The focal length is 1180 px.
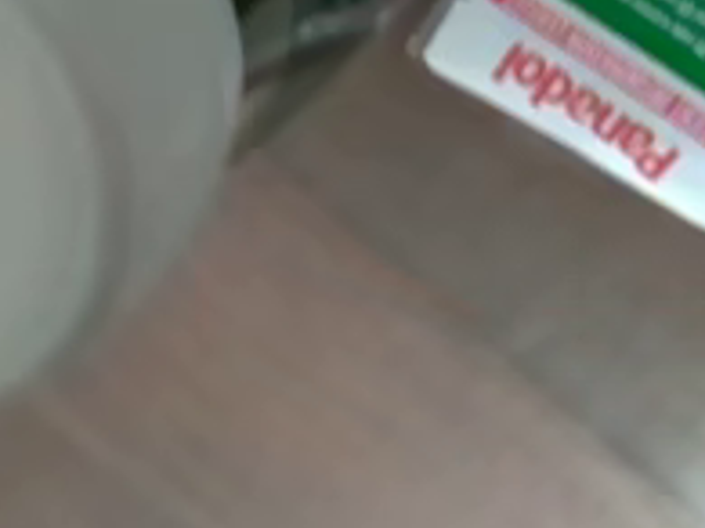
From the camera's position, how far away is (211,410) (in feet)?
0.638

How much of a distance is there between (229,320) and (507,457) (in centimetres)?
4.9

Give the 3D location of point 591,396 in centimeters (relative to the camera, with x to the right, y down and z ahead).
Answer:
(3.6, 2.0, 18.3)

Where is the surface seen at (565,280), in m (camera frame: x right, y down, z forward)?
(0.031, 0.002, 0.176)

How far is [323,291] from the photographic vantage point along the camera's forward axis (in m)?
0.183

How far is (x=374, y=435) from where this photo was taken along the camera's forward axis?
7.54 inches

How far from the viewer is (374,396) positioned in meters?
0.189

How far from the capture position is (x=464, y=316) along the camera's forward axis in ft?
0.593

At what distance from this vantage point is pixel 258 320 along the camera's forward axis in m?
0.186

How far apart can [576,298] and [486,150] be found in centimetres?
2.6

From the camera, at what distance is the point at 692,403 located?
18.1 cm

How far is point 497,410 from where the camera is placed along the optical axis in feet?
0.612

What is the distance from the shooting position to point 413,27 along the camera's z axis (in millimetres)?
164

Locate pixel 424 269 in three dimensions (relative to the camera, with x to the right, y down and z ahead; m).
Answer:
(0.010, 0.001, 0.179)
